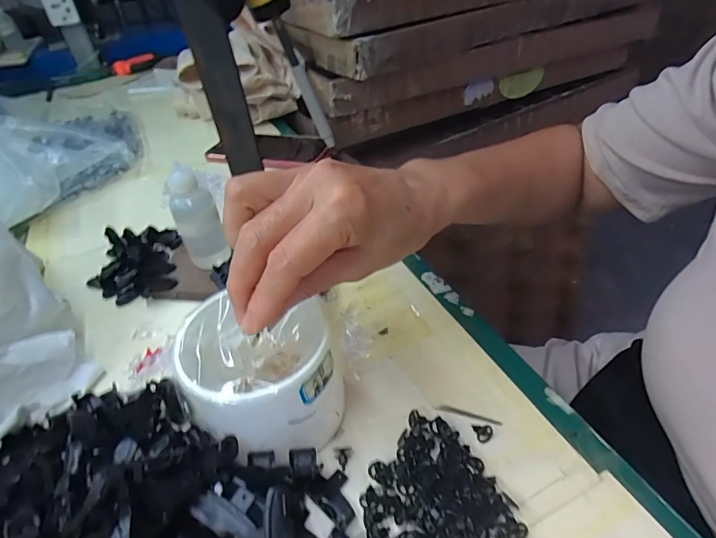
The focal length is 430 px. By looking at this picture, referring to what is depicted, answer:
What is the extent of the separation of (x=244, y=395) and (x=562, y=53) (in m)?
0.82

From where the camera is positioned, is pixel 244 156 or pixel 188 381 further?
pixel 244 156

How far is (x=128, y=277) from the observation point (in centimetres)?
37.1

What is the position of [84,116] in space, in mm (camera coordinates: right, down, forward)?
(-414, -231, 654)

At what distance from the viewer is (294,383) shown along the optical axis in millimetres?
209

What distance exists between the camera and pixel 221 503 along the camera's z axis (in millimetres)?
205

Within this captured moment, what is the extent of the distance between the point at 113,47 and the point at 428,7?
29.85 inches

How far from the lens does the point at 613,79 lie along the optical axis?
2.736 ft

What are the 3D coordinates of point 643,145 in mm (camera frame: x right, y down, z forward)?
(192, -83, 290)

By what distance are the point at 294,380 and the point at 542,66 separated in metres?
0.77

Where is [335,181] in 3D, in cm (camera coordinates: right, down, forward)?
(-1.0, -4.0, 19.8)

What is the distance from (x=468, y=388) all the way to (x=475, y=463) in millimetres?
51

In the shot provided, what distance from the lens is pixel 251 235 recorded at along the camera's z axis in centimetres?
20.1

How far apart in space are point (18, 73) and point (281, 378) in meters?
1.05

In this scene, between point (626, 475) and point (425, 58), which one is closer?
point (626, 475)

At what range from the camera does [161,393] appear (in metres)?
0.28

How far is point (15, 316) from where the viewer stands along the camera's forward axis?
0.918ft

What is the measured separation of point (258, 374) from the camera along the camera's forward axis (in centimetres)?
21.5

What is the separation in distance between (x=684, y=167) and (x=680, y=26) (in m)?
1.77

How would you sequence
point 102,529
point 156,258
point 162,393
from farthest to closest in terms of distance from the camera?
point 156,258 → point 162,393 → point 102,529

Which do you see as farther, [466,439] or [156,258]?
[156,258]

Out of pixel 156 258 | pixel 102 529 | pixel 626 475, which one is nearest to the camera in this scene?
pixel 102 529

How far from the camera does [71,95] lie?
2.747 feet
